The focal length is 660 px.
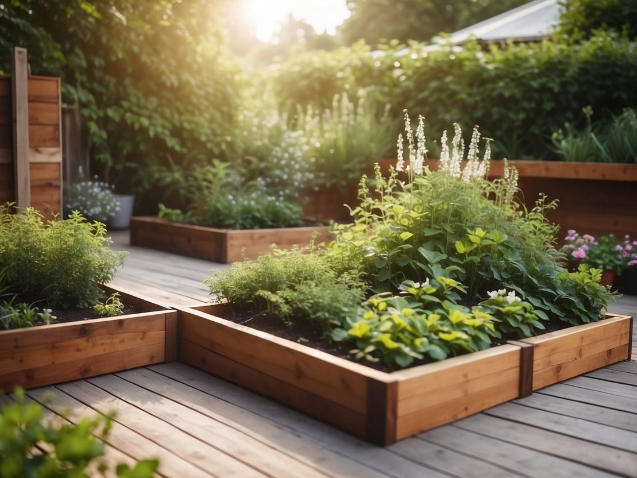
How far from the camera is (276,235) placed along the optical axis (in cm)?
590

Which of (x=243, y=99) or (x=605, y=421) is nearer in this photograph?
(x=605, y=421)

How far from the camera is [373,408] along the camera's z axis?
2259mm

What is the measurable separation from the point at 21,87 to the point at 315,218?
357cm

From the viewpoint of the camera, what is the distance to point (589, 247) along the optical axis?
511cm

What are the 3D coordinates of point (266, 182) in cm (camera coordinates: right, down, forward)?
(-56, -61, 713)

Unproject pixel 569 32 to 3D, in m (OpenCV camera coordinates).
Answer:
(3.47, -2.85, 9.19)

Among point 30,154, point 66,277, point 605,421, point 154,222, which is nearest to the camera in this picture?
point 605,421

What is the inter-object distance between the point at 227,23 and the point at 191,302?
6099 mm

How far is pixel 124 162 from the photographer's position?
8130mm

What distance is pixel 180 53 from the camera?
26.2ft

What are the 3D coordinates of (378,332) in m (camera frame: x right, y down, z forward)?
(0.23, 0.36, 2.55)

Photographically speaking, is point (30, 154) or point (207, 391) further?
point (30, 154)

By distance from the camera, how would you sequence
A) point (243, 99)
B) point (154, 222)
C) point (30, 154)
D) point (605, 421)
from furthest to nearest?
point (243, 99)
point (154, 222)
point (30, 154)
point (605, 421)

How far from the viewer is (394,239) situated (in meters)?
3.37

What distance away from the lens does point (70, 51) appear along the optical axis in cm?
718

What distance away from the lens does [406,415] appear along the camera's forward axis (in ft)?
7.53

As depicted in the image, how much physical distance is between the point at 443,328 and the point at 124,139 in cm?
619

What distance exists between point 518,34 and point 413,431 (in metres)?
8.19

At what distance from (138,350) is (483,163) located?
201 centimetres

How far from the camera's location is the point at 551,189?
19.4ft

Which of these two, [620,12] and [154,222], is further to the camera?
[620,12]

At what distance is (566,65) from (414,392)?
18.1 feet
